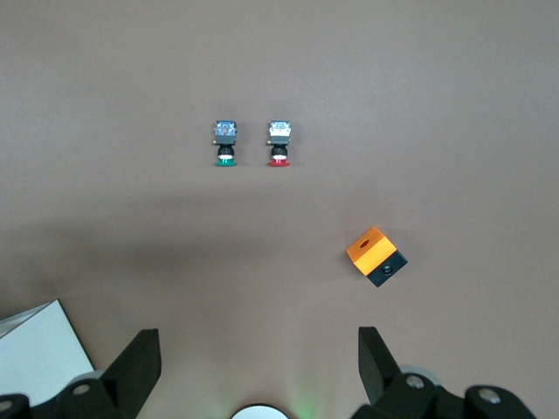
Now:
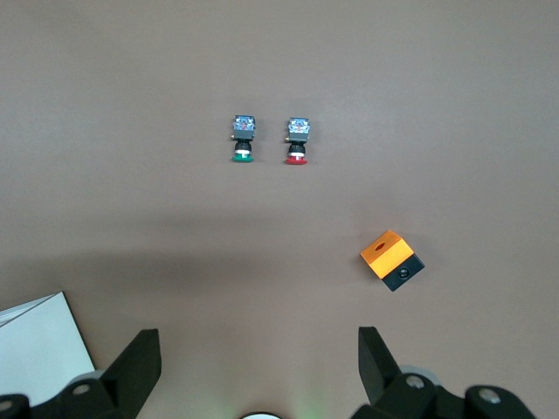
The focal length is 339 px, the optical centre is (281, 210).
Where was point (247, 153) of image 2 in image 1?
[230, 157]
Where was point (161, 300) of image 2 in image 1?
[154, 303]
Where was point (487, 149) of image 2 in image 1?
[468, 144]
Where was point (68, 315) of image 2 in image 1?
[65, 322]
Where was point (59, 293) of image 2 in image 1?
[55, 301]
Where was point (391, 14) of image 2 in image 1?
[368, 11]
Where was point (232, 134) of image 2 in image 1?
[214, 140]
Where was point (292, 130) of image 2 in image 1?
[273, 133]
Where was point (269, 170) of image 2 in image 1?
[253, 173]
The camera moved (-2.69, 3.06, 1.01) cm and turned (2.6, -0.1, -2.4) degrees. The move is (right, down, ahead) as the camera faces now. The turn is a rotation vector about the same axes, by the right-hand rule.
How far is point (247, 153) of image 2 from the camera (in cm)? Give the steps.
In image 1: (230, 157)
Lens distortion: small
Corrected for the turn = (230, 157) rotated by (-2.6, 0.1, 2.4) degrees = (233, 171)
Shift in y = 171 - 153 = 18 px
Pixels from centre = 171 - 210 = -39 px
Depth = (focal length * move down - pixels from centre * move ahead) / shift = (339 * 3.06 - (-39) * 1.01) / 18 = (1037.34 - (-39.39)) / 18 = 1076.73 / 18 = 59.8 cm
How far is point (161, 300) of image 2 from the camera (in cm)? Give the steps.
In image 1: (154, 303)
Lens distortion: small
Corrected for the turn = (154, 303) rotated by (-2.6, 0.1, 2.4) degrees = (149, 314)
Shift in y = 314 - 300 = 14 px
Pixels from centre = 314 - 210 = 104 px
Depth = (focal length * move down - pixels from centre * move ahead) / shift = (339 * 3.06 - 104 * 1.01) / 14 = (1037.34 - 105.04) / 14 = 932.3 / 14 = 66.6 cm
